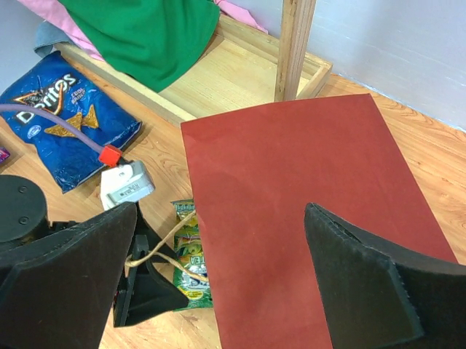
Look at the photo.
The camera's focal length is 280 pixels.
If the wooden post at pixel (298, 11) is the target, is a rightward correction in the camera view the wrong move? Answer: No
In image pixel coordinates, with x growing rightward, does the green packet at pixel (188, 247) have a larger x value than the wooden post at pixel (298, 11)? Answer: No
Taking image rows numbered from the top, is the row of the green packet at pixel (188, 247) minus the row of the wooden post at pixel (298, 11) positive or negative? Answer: Positive
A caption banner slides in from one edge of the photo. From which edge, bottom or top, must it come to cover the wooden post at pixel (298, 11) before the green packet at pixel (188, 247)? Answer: Top
